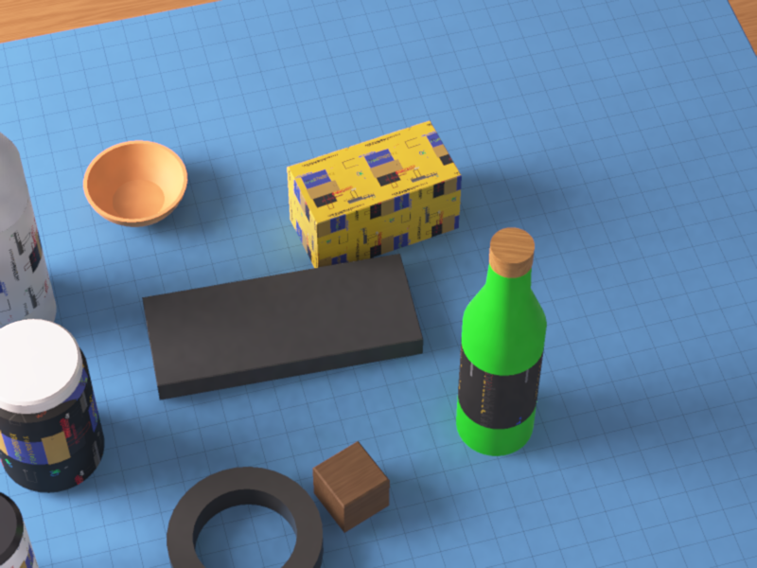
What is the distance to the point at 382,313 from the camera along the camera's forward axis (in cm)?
150.1

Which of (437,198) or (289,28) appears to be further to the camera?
(289,28)

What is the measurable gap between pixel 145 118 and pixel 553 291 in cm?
38.8

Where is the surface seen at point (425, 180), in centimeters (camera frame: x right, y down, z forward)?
(3.7, -8.3, 151.6)

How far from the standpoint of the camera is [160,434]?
4.796 ft

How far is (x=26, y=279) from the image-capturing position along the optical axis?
4.748ft

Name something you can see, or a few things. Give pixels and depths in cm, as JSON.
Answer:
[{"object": "bowl", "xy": [135, 183], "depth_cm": 159.9}, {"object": "box", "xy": [375, 196], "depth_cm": 150.6}]

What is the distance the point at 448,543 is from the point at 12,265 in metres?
0.385

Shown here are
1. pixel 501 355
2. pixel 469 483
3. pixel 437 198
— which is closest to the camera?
pixel 501 355

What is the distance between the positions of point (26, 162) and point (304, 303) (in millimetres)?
290

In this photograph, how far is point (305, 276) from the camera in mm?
1521

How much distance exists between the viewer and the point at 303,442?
1.458m

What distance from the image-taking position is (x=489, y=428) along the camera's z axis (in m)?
1.419

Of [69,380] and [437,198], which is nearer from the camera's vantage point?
[69,380]

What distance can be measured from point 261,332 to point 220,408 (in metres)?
0.068

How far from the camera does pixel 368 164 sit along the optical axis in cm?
152.5

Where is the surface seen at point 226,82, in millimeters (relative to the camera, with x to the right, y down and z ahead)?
(-133, -177, 1668)

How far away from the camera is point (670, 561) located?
1.400m
